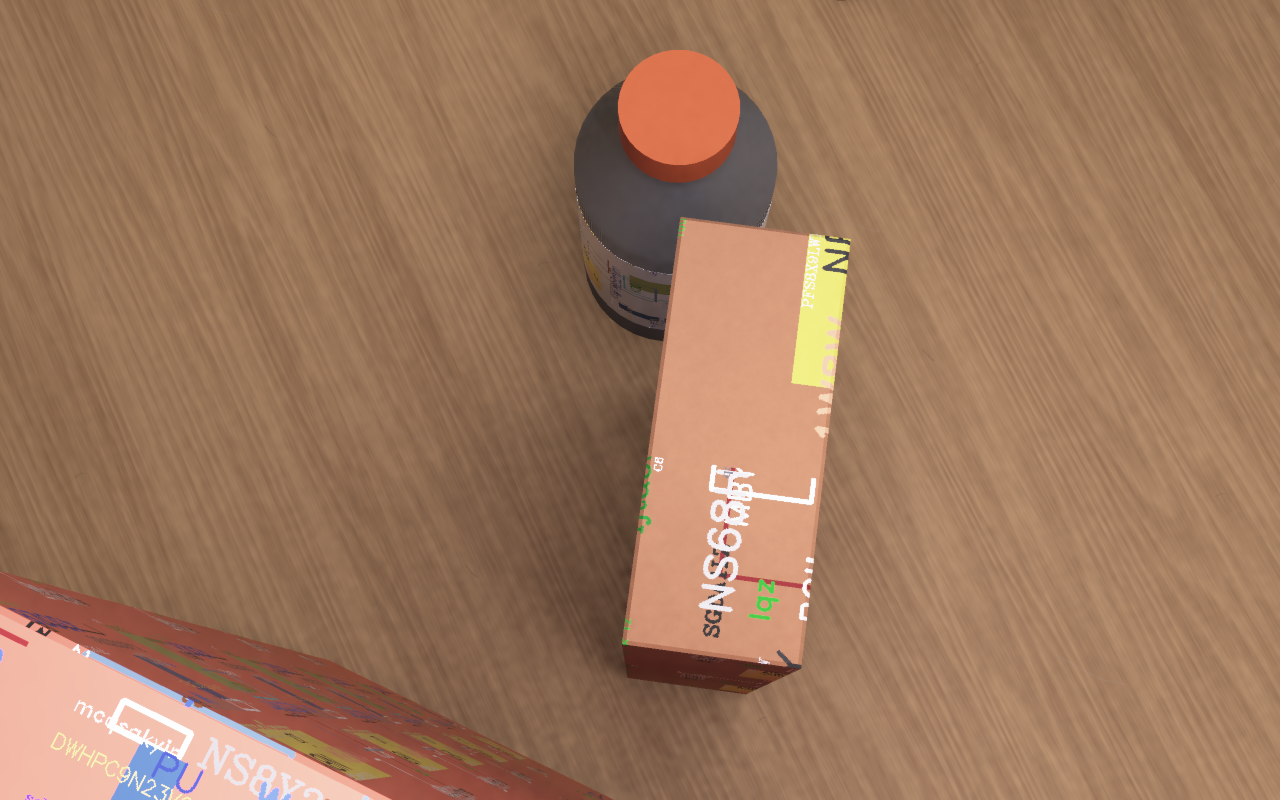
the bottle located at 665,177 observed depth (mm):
414
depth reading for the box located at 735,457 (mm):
342
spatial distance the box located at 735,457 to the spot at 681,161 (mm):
94
